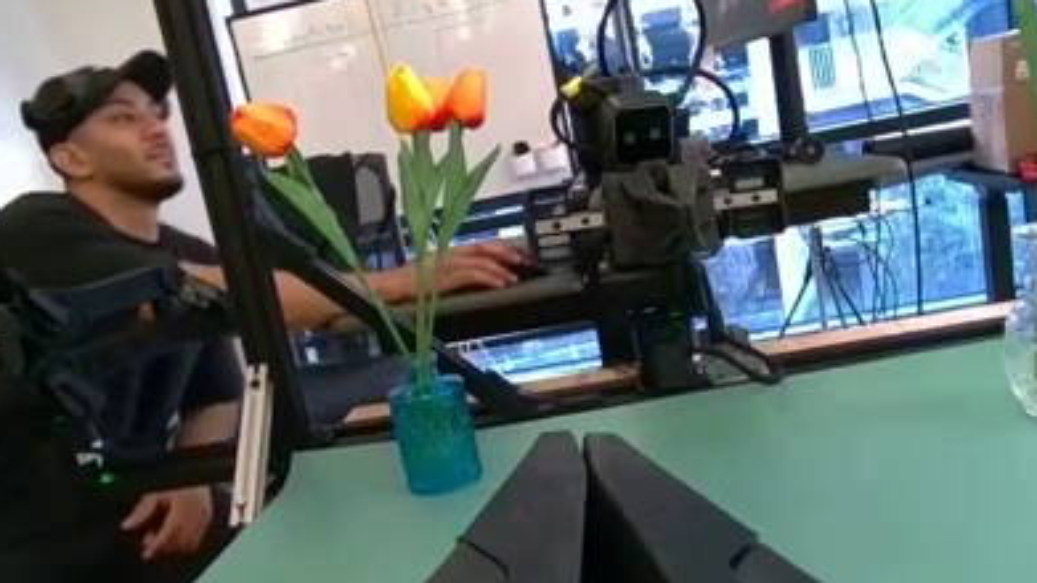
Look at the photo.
To land on the blue vase, should the yellow-orange tulip near 409,107 move up or down on screen? down
To get the orange-yellow tulip near 263,120 over to the blue vase, would it have to go right or left in the image? right
Down or up in the picture: which way must the blue vase go to end up at the orange-yellow tulip near 263,120? up
Given a 0.11 m finger opening, is the blue vase too wide? no
